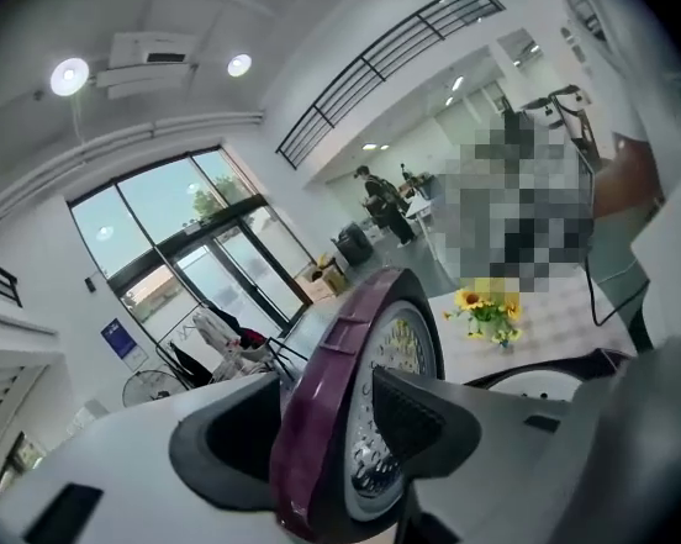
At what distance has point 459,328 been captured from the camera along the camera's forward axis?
536 millimetres

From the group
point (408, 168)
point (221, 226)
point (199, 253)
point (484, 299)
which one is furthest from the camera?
point (408, 168)

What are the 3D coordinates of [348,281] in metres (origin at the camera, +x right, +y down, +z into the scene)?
(0.166, 0.203, 3.820)

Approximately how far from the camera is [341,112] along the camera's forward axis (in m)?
3.50

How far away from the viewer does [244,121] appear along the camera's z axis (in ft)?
12.22

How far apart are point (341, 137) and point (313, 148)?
769 millimetres

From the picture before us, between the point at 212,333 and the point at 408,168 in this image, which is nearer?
the point at 212,333

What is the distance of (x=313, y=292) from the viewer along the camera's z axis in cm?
388.1

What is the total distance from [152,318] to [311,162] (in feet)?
15.68

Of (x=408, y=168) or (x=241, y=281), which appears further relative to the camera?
(x=408, y=168)

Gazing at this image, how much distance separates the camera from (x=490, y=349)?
16.28 inches

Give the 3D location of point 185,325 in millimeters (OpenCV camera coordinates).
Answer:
(-2209, 747, 2093)

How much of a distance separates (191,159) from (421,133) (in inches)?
234.31

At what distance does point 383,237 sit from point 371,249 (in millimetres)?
611

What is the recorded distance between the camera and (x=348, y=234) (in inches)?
162.44

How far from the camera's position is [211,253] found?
283.2 centimetres

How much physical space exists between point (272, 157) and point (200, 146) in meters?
1.82

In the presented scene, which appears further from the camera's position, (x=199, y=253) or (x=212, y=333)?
(x=199, y=253)

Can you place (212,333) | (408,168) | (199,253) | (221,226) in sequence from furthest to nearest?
(408,168)
(221,226)
(199,253)
(212,333)

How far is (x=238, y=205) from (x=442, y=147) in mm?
5582

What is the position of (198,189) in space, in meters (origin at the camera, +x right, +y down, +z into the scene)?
(-2.809, -1.710, 2.970)

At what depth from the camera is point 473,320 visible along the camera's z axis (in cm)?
45.2

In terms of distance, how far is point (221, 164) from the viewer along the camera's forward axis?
3552mm
